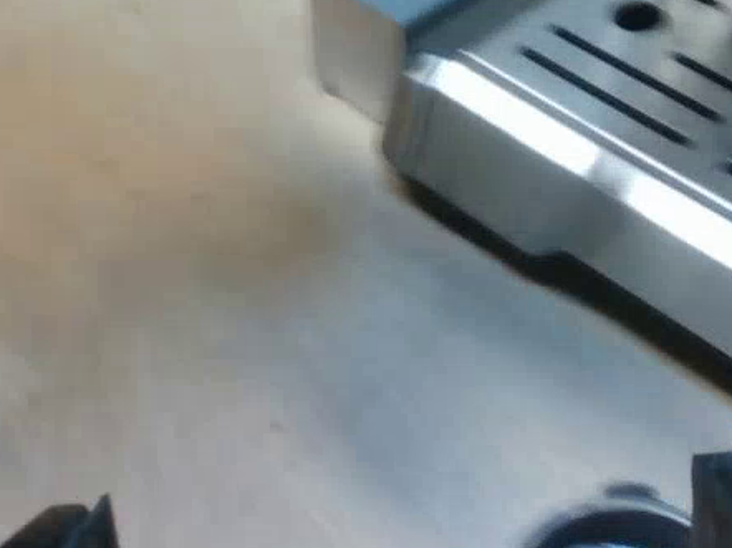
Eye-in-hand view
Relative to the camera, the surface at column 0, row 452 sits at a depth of 30.3cm.
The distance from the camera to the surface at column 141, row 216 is 36.6cm.
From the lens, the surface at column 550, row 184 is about 30.8cm away.
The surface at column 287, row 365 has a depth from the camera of 32.2cm.
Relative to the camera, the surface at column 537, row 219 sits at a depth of 31.7cm.
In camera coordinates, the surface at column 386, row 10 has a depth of 35.7cm.
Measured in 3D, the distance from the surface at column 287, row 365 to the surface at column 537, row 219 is 9.1cm.
